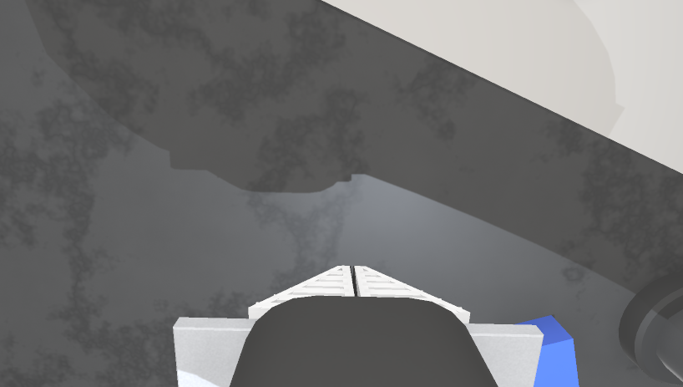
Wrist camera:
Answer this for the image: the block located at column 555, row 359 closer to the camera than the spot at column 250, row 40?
no
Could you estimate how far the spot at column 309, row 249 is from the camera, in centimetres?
Roughly 28.6 centimetres from the viewpoint.
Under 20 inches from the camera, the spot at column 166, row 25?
yes
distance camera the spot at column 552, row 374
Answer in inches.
That's 11.3 inches.
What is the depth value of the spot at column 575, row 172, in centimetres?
Approximately 27.5 centimetres.
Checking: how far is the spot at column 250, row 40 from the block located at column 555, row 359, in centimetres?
~30.2 centimetres
